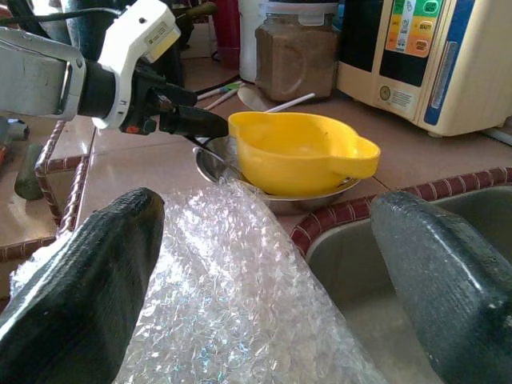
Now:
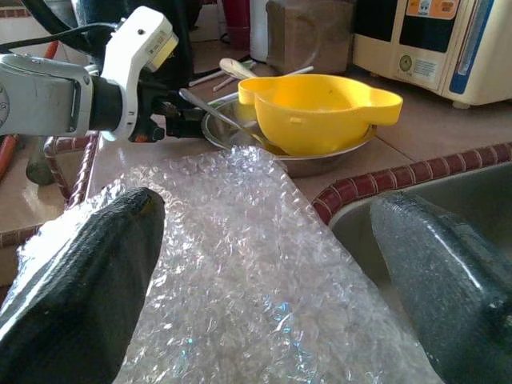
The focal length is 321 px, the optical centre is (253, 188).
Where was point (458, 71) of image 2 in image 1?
[431, 104]
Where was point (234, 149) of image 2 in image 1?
[220, 181]
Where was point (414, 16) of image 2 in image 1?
[392, 51]
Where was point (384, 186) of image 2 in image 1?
[361, 214]
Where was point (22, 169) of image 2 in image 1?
[9, 183]
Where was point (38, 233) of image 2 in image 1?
[31, 259]
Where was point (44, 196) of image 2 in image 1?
[32, 211]
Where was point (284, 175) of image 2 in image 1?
[265, 210]
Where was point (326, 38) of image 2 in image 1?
[312, 65]
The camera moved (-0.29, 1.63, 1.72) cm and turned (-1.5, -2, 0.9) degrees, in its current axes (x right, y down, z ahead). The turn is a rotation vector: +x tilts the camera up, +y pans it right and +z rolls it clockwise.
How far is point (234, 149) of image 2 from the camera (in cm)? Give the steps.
In image 1: (220, 181)
Lens distortion: small
With the camera's turn undone = (220, 181) rotated by (1.5, 2, -0.9) degrees = (231, 173)
Parallax in y = 173 - 149 = 24 px
Pixels from centre = 173 - 188 = -15 px
Depth = (focal length * move down - pixels from centre * move ahead) / parallax = (321 * 1.63 - (-15) * 1.72) / 24 = (523.23 - (-25.8)) / 24 = 549.03 / 24 = 22.9 cm
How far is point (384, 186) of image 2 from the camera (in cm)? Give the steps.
In image 1: (361, 214)
Lens distortion: small
With the camera's turn undone = (361, 214) rotated by (1.5, 2, -0.9) degrees = (374, 204)
Parallax in y = 204 - 186 = 18 px
Pixels from centre = 204 - 188 = 16 px
Depth = (focal length * move down - pixels from centre * move ahead) / parallax = (321 * 1.63 - 16 * 1.72) / 18 = (523.23 - 27.52) / 18 = 495.71 / 18 = 27.5 cm
